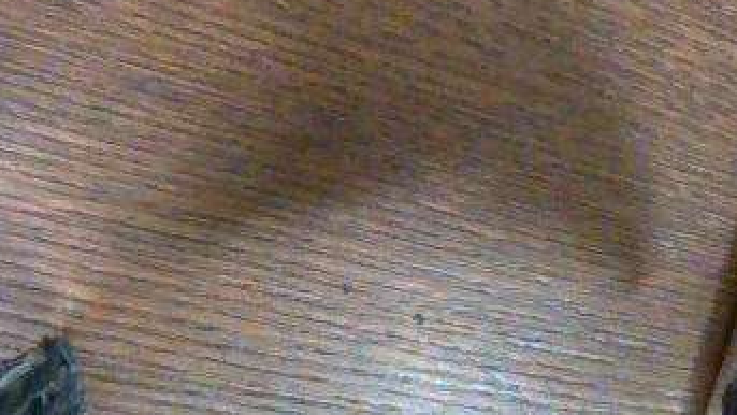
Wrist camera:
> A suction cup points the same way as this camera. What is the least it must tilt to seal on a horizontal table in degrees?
14°
